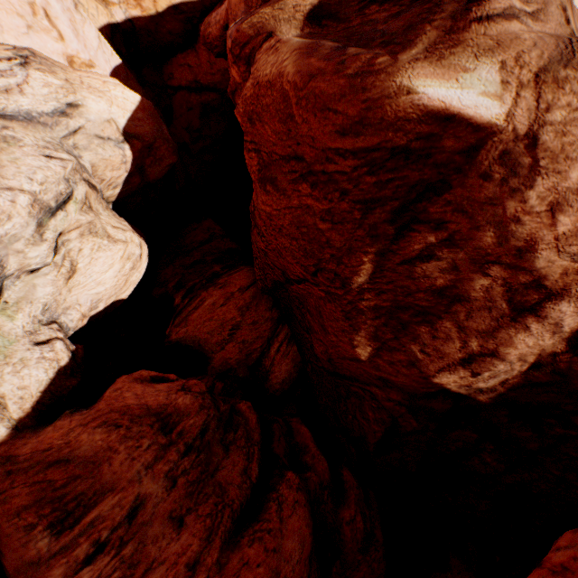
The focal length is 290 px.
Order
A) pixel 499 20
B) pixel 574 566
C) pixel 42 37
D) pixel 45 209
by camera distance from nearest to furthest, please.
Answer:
pixel 574 566 < pixel 499 20 < pixel 45 209 < pixel 42 37

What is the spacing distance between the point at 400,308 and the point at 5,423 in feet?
26.8

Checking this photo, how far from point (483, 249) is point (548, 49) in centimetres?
349

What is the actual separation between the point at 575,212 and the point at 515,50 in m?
2.95

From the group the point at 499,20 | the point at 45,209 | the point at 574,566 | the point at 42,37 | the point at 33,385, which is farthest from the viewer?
the point at 42,37

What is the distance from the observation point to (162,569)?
15.6ft

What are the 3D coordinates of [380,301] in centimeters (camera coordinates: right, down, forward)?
(222, 29, 698)

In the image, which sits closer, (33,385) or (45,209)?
(33,385)

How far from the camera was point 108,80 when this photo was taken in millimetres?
8758

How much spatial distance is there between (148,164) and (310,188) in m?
7.11

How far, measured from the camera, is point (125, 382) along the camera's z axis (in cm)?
716

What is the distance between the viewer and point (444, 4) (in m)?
5.48

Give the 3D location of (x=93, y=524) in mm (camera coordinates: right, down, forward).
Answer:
(-3129, 3765, 4625)

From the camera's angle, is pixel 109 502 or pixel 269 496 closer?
pixel 109 502

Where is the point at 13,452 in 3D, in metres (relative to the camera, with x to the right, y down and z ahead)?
(-4.70, 2.78, 4.92)

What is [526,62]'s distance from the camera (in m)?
4.82

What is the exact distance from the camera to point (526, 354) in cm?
626

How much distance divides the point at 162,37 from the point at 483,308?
82.6 ft

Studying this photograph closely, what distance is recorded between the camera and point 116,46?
1800 centimetres

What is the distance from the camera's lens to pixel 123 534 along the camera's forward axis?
4730mm

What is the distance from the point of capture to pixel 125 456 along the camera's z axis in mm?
5277

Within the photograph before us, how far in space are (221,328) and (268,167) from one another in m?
7.28

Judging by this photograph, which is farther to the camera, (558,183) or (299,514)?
(299,514)
